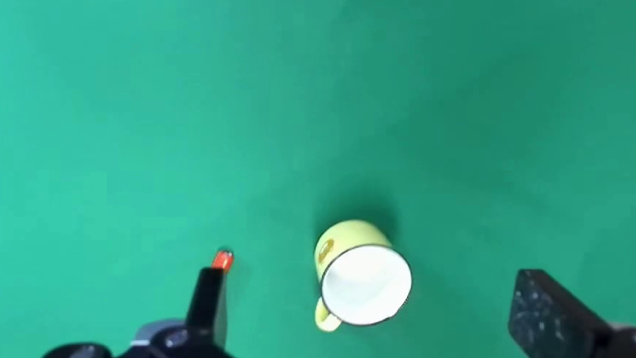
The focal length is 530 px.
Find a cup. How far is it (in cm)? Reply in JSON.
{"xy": [365, 272], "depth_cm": 54.2}
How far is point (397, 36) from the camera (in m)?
0.537
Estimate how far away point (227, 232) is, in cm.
61.0
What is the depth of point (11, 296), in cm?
62.4
